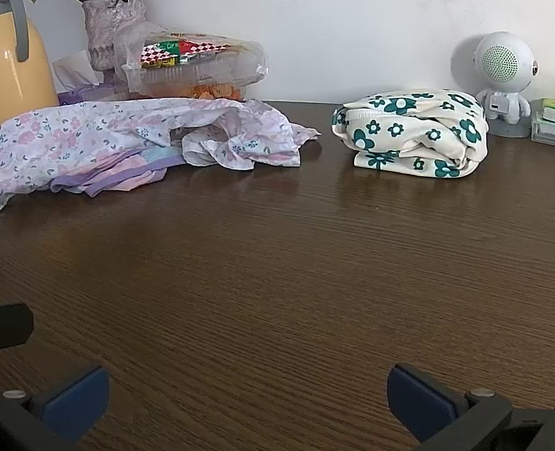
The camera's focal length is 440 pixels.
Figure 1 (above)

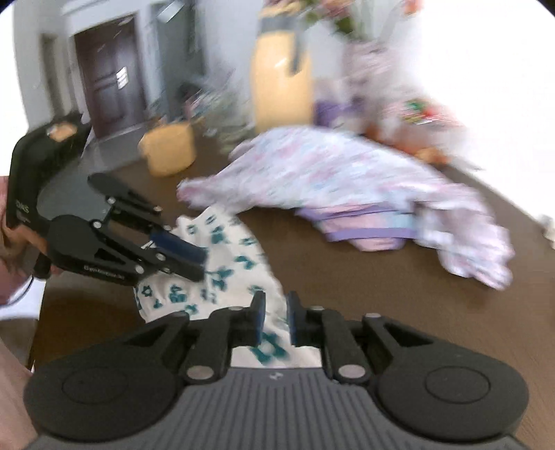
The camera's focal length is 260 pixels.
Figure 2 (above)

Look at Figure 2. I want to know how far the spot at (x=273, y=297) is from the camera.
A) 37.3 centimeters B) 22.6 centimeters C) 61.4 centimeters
B
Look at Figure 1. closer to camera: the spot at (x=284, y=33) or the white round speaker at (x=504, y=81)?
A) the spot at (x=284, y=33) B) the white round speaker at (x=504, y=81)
B
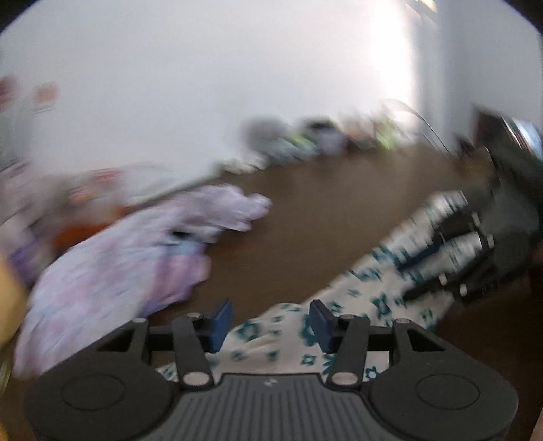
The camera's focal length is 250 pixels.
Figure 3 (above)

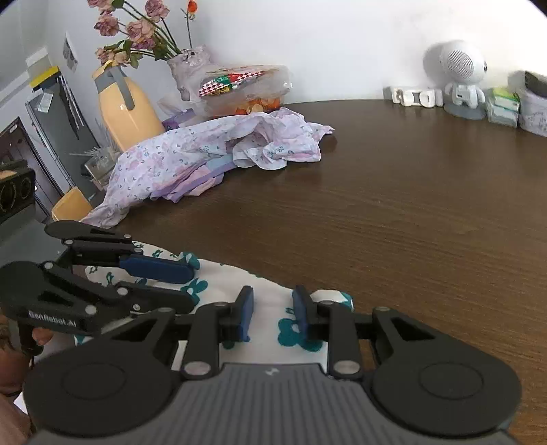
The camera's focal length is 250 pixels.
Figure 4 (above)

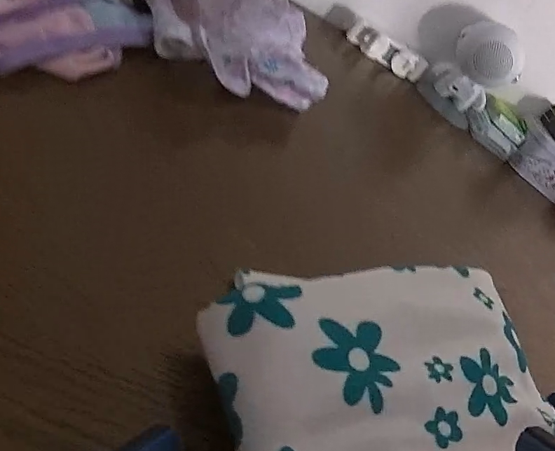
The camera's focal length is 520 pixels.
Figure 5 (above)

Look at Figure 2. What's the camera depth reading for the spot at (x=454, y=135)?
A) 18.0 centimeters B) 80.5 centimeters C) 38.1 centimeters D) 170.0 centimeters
C
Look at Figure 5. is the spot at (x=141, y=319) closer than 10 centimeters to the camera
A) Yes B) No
B
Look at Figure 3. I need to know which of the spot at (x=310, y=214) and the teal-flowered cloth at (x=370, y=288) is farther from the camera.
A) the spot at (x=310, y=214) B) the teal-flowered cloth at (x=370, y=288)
A
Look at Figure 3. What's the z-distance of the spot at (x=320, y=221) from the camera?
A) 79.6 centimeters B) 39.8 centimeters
B
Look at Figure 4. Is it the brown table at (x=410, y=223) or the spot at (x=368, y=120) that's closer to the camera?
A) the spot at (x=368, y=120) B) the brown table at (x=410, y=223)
B
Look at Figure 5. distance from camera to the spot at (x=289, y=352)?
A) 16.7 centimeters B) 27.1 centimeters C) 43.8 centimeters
A
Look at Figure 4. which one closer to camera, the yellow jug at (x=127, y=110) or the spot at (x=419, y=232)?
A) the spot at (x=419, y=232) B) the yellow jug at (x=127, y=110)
A
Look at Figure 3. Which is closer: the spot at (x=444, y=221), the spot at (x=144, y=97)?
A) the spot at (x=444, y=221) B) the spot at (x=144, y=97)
A
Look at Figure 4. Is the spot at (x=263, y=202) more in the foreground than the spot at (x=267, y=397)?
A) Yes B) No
B
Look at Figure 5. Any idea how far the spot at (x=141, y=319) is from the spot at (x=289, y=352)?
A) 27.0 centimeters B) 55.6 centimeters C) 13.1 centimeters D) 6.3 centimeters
D
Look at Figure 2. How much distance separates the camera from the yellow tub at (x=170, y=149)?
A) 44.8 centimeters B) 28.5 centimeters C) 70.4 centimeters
A
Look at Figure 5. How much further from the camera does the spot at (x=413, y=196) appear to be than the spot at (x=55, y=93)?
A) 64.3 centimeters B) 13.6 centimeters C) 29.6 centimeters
B
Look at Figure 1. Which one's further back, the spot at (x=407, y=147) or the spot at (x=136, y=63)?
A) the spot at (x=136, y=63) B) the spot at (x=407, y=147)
A
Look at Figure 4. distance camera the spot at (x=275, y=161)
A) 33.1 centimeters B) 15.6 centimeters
A
